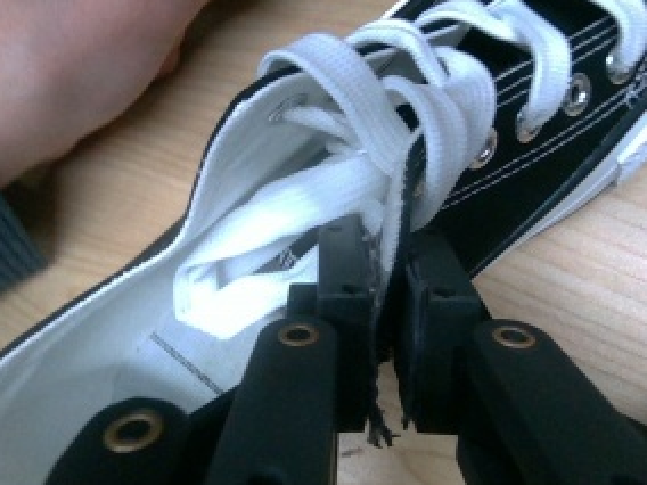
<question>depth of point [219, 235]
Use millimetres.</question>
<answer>~118 mm.</answer>
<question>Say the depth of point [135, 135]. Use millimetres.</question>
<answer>~197 mm.</answer>
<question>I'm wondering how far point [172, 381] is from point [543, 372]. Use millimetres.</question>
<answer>~106 mm.</answer>
